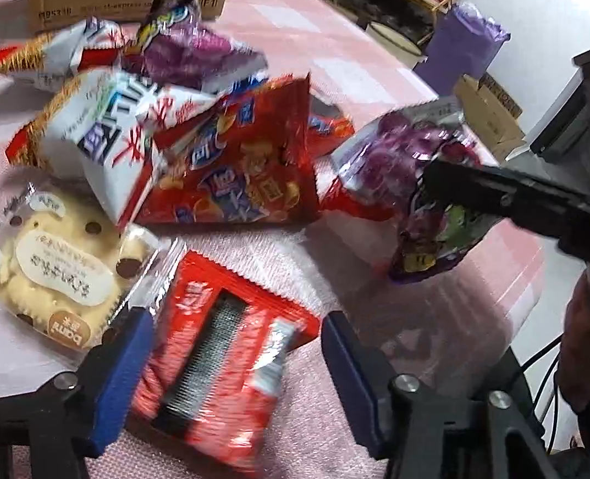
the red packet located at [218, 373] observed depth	110 mm
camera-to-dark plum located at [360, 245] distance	Not in frame
